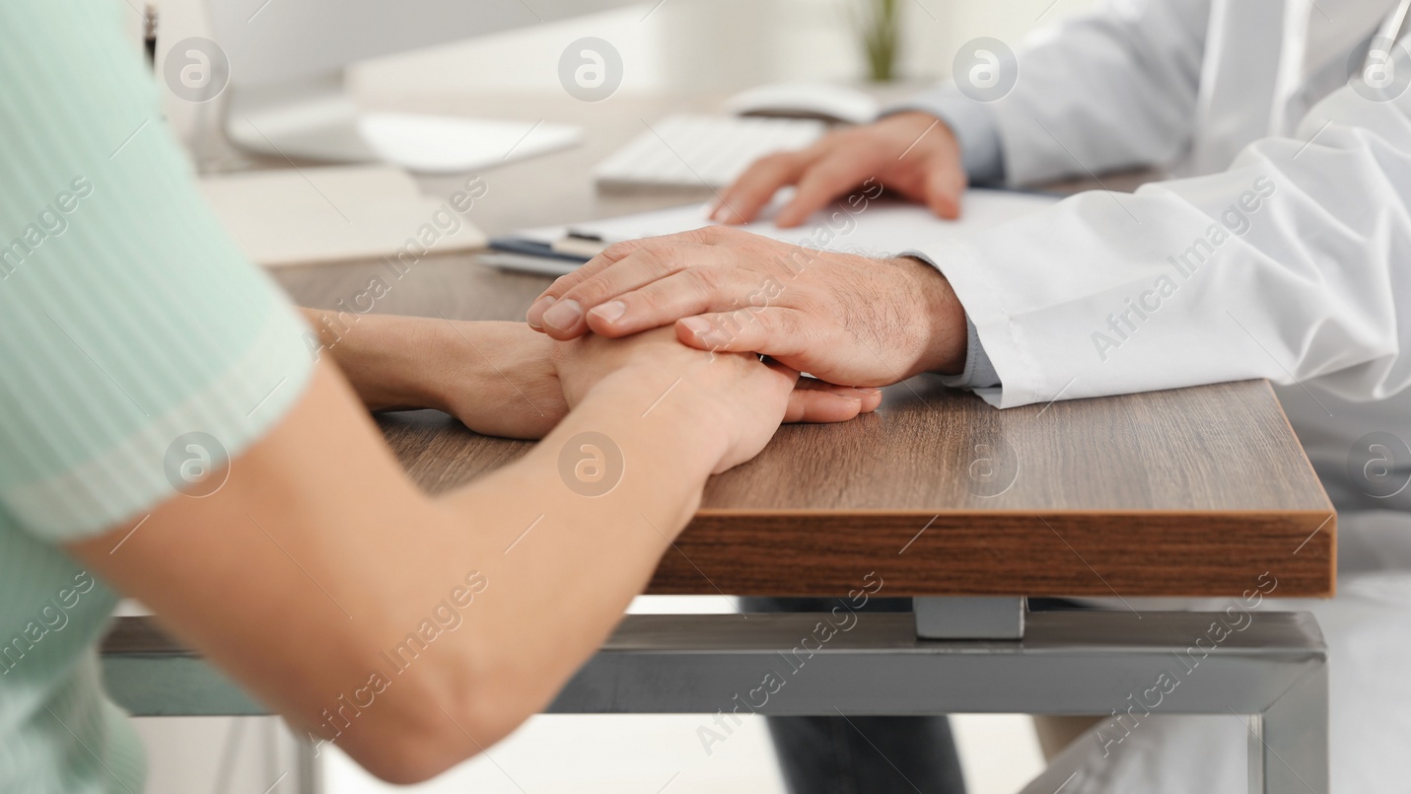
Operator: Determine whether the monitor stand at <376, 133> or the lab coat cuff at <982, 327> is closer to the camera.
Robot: lab coat cuff
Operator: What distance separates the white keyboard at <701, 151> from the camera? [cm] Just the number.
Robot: 134.5
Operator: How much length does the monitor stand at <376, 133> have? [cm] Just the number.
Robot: 26.4
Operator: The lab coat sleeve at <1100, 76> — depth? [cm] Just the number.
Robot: 138.8
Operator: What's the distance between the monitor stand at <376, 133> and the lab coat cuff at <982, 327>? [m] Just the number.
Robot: 0.686
